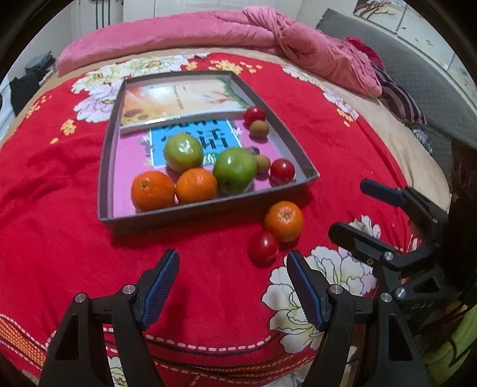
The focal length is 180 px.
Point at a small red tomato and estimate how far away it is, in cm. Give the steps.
Pixel: (282, 170)
Edges: (269, 171), (294, 171)
Span in the image = 294 − 269 = 25 px
Actual span ≈ 2.8 cm
Distance = focal length × actual span ÷ span in the image = 180 × 2.8 ÷ 25 = 20.2 cm
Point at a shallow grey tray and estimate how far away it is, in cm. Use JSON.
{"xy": [283, 141], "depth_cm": 23.8}
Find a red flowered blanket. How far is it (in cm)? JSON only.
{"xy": [232, 323], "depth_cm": 13.6}
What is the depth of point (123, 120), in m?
0.21
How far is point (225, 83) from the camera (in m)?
0.32
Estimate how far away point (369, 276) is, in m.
0.17
